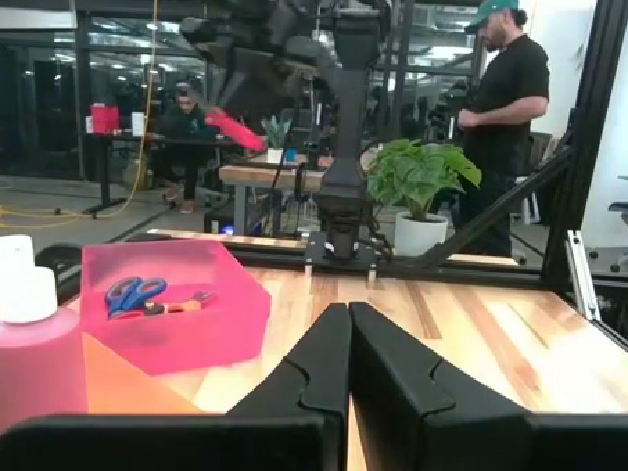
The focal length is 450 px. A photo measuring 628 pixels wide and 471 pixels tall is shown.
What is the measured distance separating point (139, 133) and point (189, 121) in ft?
1.402

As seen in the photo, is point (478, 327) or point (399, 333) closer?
point (399, 333)

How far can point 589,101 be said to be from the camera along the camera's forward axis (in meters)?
0.676

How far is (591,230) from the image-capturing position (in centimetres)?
345.1

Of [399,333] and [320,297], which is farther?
[320,297]

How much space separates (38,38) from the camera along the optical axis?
4189 mm

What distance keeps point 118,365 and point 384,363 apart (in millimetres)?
320

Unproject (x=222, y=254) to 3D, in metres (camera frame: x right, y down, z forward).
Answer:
(-0.129, 0.027, 0.631)

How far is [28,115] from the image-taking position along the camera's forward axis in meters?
4.330

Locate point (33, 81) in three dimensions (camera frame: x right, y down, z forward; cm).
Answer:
(-267.0, -147.2, 426.3)

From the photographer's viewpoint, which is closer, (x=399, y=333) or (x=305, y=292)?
(x=399, y=333)

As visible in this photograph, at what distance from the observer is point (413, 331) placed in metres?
0.576

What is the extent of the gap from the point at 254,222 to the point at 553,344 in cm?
174.8

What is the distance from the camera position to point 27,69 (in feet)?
13.901

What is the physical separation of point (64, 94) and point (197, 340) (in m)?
4.719

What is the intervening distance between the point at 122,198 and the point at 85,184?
622 mm

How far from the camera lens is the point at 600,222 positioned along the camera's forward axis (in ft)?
11.266

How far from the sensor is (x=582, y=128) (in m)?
0.685

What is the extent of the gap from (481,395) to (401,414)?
0.46 inches

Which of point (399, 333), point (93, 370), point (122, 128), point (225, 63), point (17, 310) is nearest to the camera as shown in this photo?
point (399, 333)

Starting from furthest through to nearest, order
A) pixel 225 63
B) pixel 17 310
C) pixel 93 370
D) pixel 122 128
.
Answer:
pixel 122 128
pixel 225 63
pixel 93 370
pixel 17 310

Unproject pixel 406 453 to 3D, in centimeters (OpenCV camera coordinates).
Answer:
(1.3, 3.1, 6.3)

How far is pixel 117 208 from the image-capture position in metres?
4.118
